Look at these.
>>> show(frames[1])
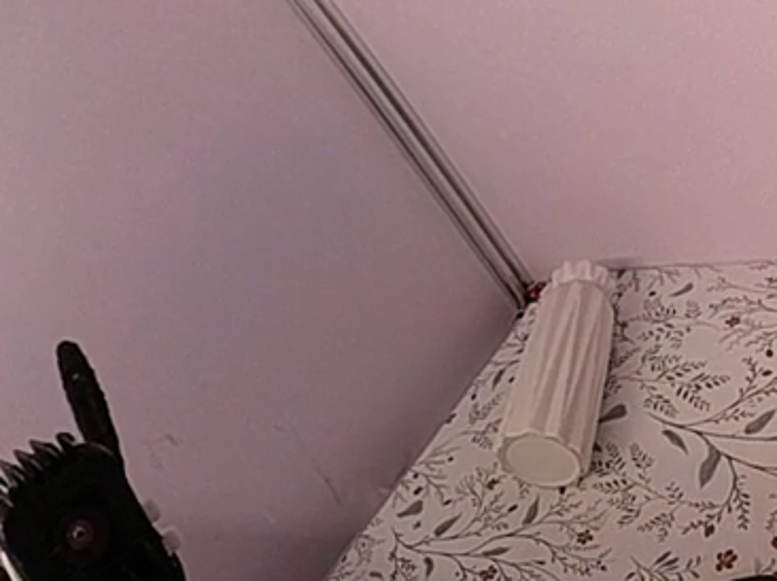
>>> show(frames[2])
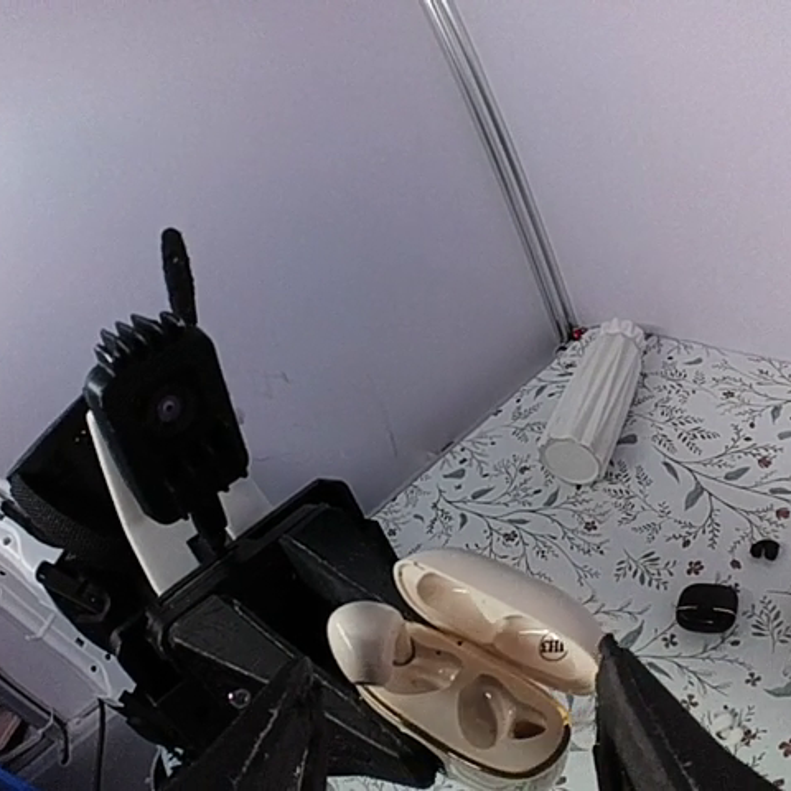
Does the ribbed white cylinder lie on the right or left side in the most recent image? right
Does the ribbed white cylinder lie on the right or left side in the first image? right
